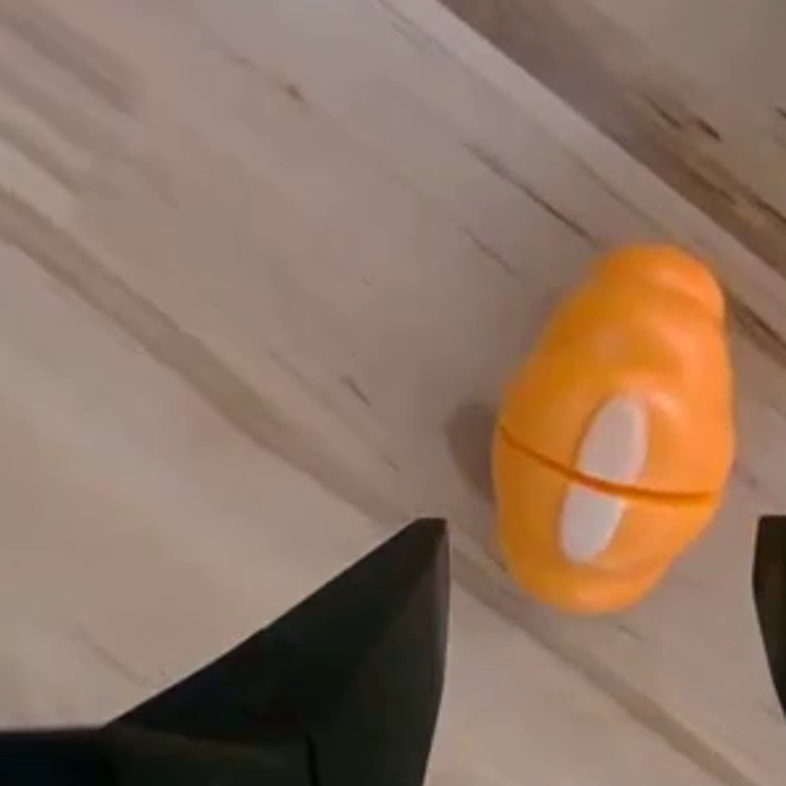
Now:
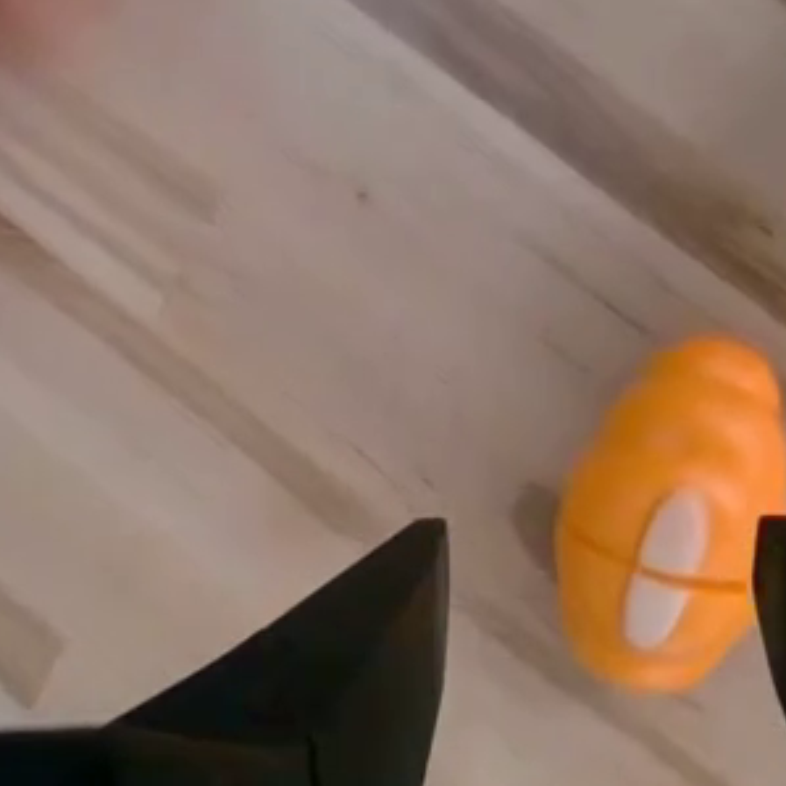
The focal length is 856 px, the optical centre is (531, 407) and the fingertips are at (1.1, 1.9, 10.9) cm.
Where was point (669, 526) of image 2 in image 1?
[608, 434]
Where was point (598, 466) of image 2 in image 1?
[535, 376]
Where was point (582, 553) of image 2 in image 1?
[517, 462]
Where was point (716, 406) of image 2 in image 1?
[659, 315]
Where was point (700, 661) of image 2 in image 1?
[639, 576]
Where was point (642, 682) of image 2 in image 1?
[579, 601]
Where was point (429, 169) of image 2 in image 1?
[365, 64]
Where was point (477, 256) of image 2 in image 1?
[413, 156]
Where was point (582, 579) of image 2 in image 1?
[519, 494]
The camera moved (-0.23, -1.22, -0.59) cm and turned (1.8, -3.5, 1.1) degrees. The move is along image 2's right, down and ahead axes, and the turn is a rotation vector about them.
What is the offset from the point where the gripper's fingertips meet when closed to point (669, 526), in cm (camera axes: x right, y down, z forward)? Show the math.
Match in image 1: (608, 434)
Lens distortion: small
With the camera's turn undone = (608, 434) rotated by (-1.8, 3.5, -1.1) degrees = (662, 459)
Parallax in y = 459 - 526 = -67 px
Pixels from centre = 459 - 407 = 52 px
Depth = (focal length * move down - pixels from centre * move ahead) / parallax = (856 * (-1.22) - 52 * (-0.59)) / (-67) = (-1044.32 - (-30.68)) / (-67) = -1013.64 / (-67) = 15.1 cm
Right of the camera = (x - centre x) * depth / focal length = (669 - 531) * 15.1 / 856 = 2.4 cm
Down from the camera = (y - centre y) * depth / focal length = (526 - 407) * 15.1 / 856 = 2.1 cm
Offset = (right, down, depth) - fingertips = (2.4, 2.1, 15.1) - (1.1, 1.9, 10.9) = (1.3, 0.2, 4.2) cm
Between the fingers? no
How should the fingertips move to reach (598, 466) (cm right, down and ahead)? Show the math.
Match in image 1: (535, 376)
Lens distortion: small
With the camera's turn undone = (535, 376) rotated by (-1.8, 3.5, -1.1) degrees = (587, 402)
Parallax in y = 402 - 466 = -64 px
Pixels from centre = 402 - 407 = -5 px
Depth = (focal length * move down - pixels from centre * move ahead) / parallax = (856 * (-1.22) - (-5) * (-0.59)) / (-64) = (-1044.32 - 2.95) / (-64) = -1047.27 / (-64) = 16.4 cm
Right of the camera = (x - centre x) * depth / focal length = (598 - 531) * 16.4 / 856 = 1.3 cm
Down from the camera = (y - centre y) * depth / focal length = (466 - 407) * 16.4 / 856 = 1.1 cm
Offset = (right, down, depth) - fingertips = (1.3, 1.1, 16.4) - (1.1, 1.9, 10.9) = (0.2, -0.8, 5.5) cm
Between the fingers? no
